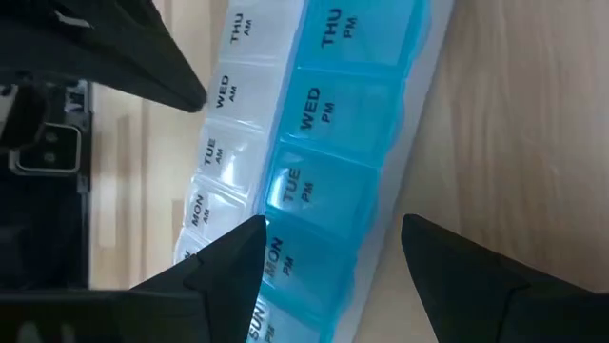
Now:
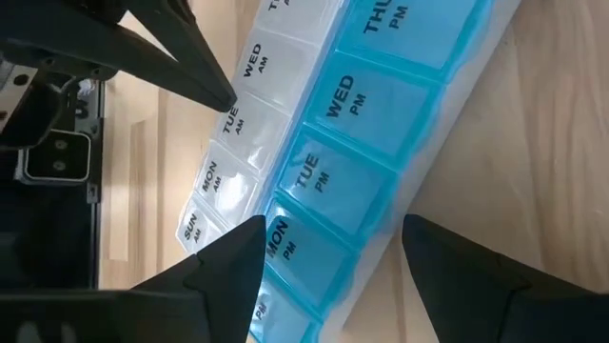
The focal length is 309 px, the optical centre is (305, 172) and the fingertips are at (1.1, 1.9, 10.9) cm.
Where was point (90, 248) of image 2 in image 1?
[82, 238]
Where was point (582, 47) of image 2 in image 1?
[496, 48]
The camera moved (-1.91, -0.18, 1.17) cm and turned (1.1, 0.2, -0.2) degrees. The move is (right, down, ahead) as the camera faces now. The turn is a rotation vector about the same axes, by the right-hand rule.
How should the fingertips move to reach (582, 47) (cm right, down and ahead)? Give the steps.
Same point in image 1: (496, 48)
Lens distortion: small
Corrected for the turn = (496, 48) rotated by (-1.1, -0.2, 0.2) degrees = (494, 56)
Parallax in x = 494 - 582 = -88 px
Pixels from centre = 494 - 305 = 189 px
Depth = (focal length * move right - pixels from centre * move ahead) / parallax = (309 * (-1.91) - 189 * 1.17) / (-88) = (-590.19 - 221.13) / (-88) = -811.32 / (-88) = 9.2 cm
Right of the camera ~ 8.4 cm
Down from the camera ~ -3.8 cm
From the fingertips = (right, down, depth) - fingertips = (8.4, -3.8, 9.2) - (1.1, 1.9, 10.9) = (7.3, -5.7, -1.7) cm
Is that point where the fingertips would close? no
